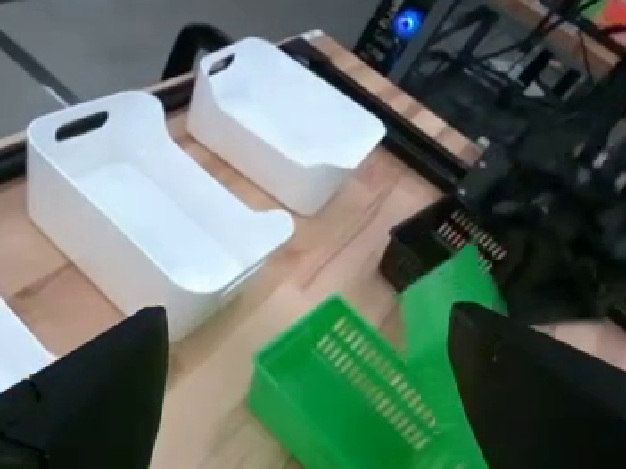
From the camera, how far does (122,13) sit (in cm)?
236.9

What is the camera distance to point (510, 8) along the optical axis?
191.4 cm

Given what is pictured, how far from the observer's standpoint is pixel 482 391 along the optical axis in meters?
0.10

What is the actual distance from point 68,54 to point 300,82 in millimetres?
1679

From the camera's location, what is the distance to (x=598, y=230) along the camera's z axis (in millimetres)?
364

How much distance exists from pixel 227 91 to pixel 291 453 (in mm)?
419

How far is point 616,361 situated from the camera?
2.363 ft

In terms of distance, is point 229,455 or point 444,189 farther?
point 444,189

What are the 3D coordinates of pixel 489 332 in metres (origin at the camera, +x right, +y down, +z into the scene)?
(0.028, 0.016, 0.095)

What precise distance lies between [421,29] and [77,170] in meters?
1.93

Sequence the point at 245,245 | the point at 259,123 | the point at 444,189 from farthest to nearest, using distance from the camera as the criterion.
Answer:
the point at 444,189, the point at 259,123, the point at 245,245

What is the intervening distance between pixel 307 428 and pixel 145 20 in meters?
2.39

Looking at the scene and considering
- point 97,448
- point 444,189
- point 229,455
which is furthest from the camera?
point 444,189

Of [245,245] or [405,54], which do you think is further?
[405,54]

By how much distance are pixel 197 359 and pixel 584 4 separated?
6.700 feet

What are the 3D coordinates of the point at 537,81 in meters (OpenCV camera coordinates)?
(1.182, -0.816, 3.186)

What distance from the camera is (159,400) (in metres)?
0.10

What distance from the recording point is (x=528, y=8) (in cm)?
189.3

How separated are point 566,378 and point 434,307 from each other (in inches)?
12.10

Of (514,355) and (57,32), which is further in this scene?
(57,32)

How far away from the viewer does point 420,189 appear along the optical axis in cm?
77.8

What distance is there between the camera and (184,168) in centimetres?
51.0

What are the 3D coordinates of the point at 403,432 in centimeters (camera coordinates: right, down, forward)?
(7.3, 16.2, 48.2)
